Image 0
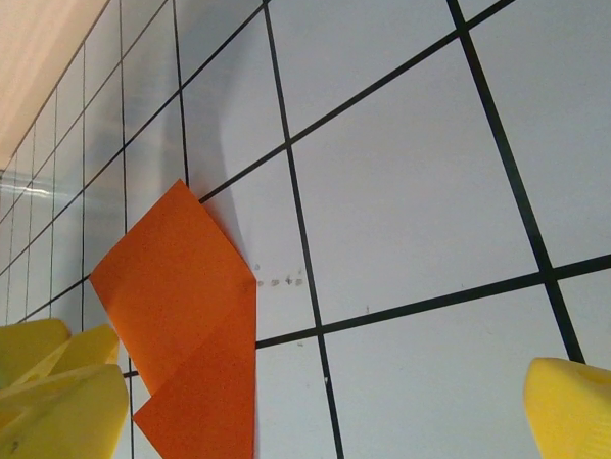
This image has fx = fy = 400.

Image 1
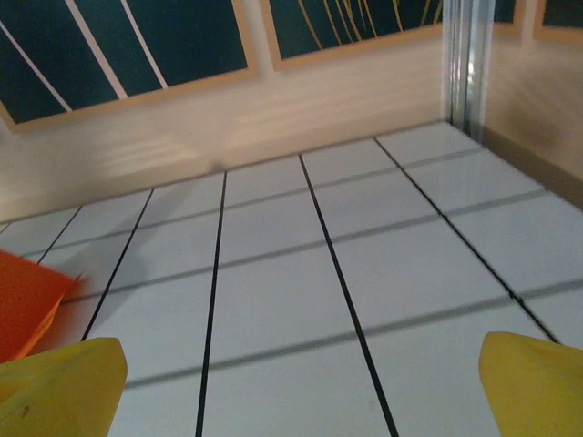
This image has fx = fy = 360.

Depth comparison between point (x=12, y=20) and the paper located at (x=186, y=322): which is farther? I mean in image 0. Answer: point (x=12, y=20)
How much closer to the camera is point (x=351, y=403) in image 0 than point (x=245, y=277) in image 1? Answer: 121 mm
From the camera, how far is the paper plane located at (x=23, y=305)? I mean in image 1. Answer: roughly 279 mm
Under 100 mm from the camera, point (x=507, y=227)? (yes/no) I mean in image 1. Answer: no
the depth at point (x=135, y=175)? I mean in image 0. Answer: roughly 349 mm
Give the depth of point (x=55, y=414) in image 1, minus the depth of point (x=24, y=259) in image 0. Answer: -494 mm
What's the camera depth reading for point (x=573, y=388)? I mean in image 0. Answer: roughly 73 mm
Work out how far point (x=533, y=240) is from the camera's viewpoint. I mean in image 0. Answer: roughly 131 mm
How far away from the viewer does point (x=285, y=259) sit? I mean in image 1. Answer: roughly 302 mm
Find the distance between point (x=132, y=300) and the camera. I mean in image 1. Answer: roughly 295 mm
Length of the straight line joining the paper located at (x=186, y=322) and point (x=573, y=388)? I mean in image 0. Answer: roughly 209 mm
